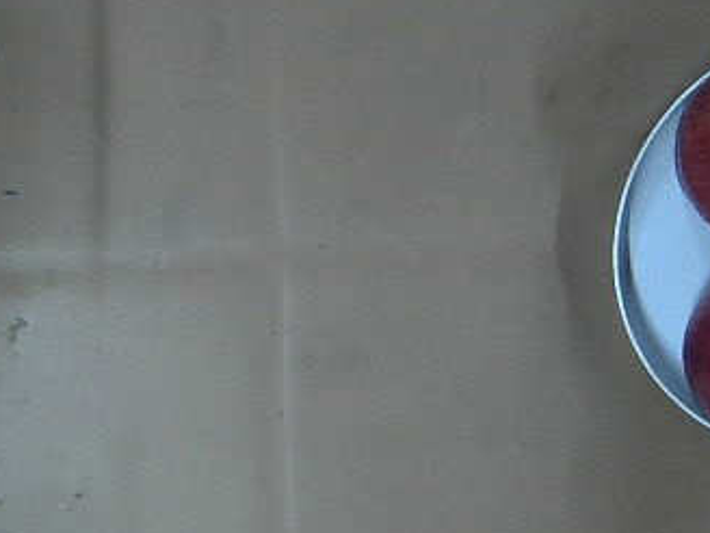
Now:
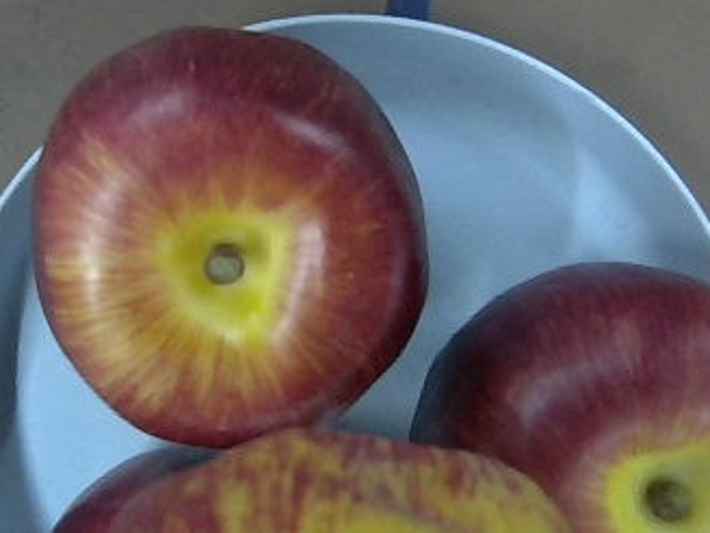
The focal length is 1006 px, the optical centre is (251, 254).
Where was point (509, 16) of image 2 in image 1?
out of view
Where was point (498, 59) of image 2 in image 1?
out of view
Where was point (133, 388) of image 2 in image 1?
out of view
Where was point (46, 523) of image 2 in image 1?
[661, 330]
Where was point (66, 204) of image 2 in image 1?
out of view
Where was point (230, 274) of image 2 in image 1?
out of view
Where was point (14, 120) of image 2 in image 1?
[606, 116]
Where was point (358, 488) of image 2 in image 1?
out of view
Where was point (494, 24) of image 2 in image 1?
out of view
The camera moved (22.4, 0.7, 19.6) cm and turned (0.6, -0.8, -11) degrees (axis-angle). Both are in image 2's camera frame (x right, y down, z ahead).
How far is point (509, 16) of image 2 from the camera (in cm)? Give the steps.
Match in image 1: out of view, so can't triangulate
Depth by eye ≈ 22.9 cm
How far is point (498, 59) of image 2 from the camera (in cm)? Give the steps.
Match in image 1: out of view, so can't triangulate
Depth by eye ≈ 21.3 cm
